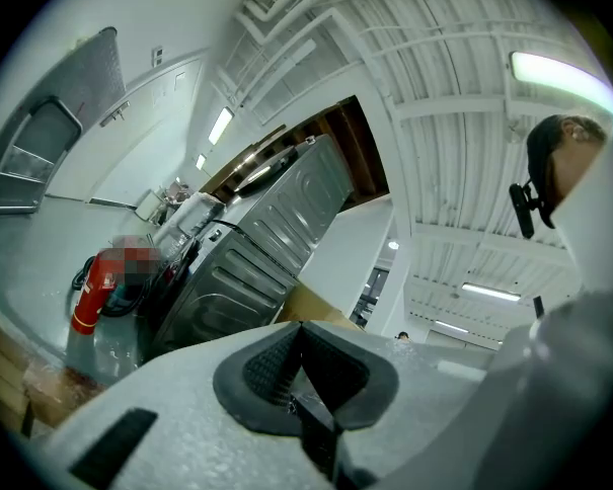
Operator: What's the z-distance of the spot at pixel [362, 197] from the camera? Answer in a sentence.
Robot: Along the camera's viewing axis, the spot at pixel [362, 197] is 205 cm out.
Operator: how far away is the spot at pixel [362, 243] from the camera in this shot
Answer in a sentence.
Robot: The spot at pixel [362, 243] is at a depth of 180 cm.
Operator: how far past the spot at pixel [249, 234] is the spot at pixel [373, 161], depth-wise
Answer in a sentence.
Robot: Measured from the camera, the spot at pixel [373, 161] sits behind the spot at pixel [249, 234] by 105 cm.
Operator: Out of the spot at pixel [418, 280] and the spot at pixel [228, 155], which one is the farther away? Answer in a sentence.
Robot: Between the spot at pixel [418, 280] and the spot at pixel [228, 155], the more distant from the lens is the spot at pixel [418, 280].
Operator: How far into the scene is the spot at pixel [379, 229], counting from the camera? Tell me briefly.
Robot: The spot at pixel [379, 229] sits 179 cm from the camera.
